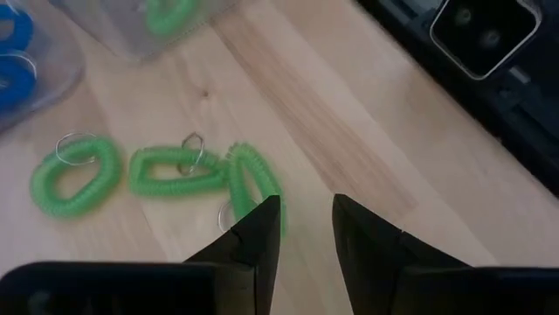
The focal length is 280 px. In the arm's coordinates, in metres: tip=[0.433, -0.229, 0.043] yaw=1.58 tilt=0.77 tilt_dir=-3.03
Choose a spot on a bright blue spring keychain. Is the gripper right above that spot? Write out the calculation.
Bright blue spring keychain: pixel (18, 78)
Going straight down, the gripper lands at: (310, 229)
Gap right in the image ≈ -0.187 m
Gap up in the image ≈ 0.098 m
Image right, in the arm's axes = (cos(yaw), sin(yaw)) = (cos(1.58), sin(1.58)) = (-0.009, 1.000)
Image up, in the arm's axes = (-sin(yaw), cos(yaw)) = (-1.000, -0.009)
Move = gap right × image right + gap up × image up = -0.187 × (-0.009, 1.000) + 0.098 × (-1.000, -0.009) = (-0.096, -0.188) m
New position = tip + move = (0.433, -0.229) + (-0.096, -0.188) = (0.337, -0.417) m
Distance to move = √((-0.096)² + (-0.188)²) = 0.211 m
Lined up (within 0.02 m)? 0.211 ≥ 0.02, so no
